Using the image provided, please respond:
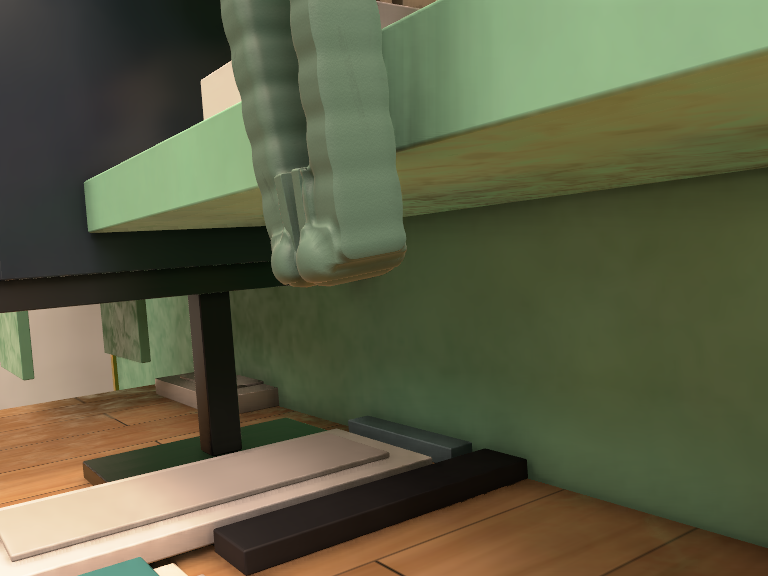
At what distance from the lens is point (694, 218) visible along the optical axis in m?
0.53

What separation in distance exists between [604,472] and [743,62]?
51.1cm

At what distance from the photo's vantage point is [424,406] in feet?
2.70

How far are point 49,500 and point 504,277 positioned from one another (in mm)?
466

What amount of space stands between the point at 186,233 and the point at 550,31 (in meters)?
0.59

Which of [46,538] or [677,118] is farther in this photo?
[46,538]

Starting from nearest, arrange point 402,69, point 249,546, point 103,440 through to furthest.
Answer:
point 402,69 < point 249,546 < point 103,440

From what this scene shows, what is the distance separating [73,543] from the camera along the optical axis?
1.769 ft

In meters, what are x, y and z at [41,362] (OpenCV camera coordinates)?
(-0.930, 0.202, 1.935)

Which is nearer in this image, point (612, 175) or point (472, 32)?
point (472, 32)

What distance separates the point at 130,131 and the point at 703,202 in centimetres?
53.4

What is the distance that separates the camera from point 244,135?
15.46 inches

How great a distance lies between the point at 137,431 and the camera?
102.3 centimetres

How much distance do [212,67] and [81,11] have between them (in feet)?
0.45

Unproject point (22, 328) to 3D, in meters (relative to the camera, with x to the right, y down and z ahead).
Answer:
(-0.533, 0.060, 1.051)

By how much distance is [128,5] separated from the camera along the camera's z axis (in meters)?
0.71

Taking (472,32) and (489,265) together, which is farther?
(489,265)

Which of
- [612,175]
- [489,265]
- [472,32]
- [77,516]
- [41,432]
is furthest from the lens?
[41,432]

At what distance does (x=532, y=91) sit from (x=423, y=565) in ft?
1.31

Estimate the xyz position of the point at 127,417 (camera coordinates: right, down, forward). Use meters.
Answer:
(-0.405, 0.205, 1.125)

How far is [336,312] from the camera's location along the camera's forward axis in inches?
37.92

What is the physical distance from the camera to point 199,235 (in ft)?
2.48

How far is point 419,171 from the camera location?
1.176 feet
